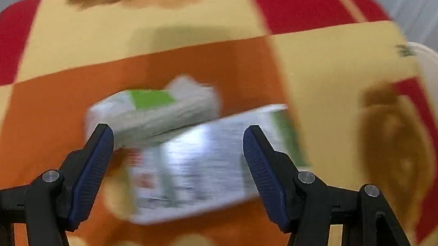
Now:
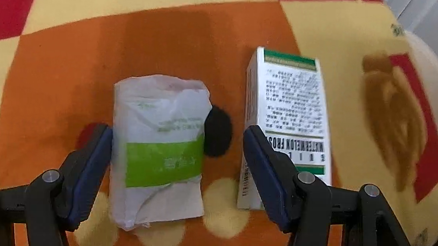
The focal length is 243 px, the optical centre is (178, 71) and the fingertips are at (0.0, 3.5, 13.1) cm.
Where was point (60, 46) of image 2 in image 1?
[48, 96]
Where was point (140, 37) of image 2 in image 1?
[122, 85]
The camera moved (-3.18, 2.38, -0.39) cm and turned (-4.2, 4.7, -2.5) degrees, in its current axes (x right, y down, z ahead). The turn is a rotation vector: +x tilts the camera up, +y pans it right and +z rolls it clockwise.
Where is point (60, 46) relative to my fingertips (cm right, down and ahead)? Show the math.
Match in image 1: (48, 96)
Lens distortion: too large to triangulate
Depth: about 18.7 cm
Right of the camera: about -10.0 cm
Down from the camera: about -2.0 cm
From the fingertips = (right, down, depth) - fingertips = (-10.0, -2.0, 18.7) - (0.0, 3.5, 13.1) = (-10.0, -5.5, 5.6) cm
Between the fingers? no
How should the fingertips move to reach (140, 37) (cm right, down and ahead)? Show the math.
Match in image 1: (122, 85)
Lens distortion: small
Corrected for the turn = (122, 85) rotated by (4.2, -4.7, 2.5) degrees = (100, 64)
Parallax in x = 100 - 140 = -40 px
Pixels from centre = 100 - 178 = -78 px
Depth = (focal length * move right - pixels from centre * move ahead) / parallax = (243 * (-3.18) - (-78) * (-0.39)) / (-40) = (-772.74 - 30.42) / (-40) = -803.16 / (-40) = 20.1 cm
Right of the camera = (x - centre x) * depth / focal length = (140 - 178) * 20.1 / 243 = -3.1 cm
Down from the camera = (y - centre y) * depth / focal length = (37 - 71) * 20.1 / 243 = -2.8 cm
From the fingertips = (right, down, depth) - fingertips = (-3.1, -2.8, 20.1) - (0.0, 3.5, 13.1) = (-3.1, -6.3, 7.0) cm
Between the fingers? no
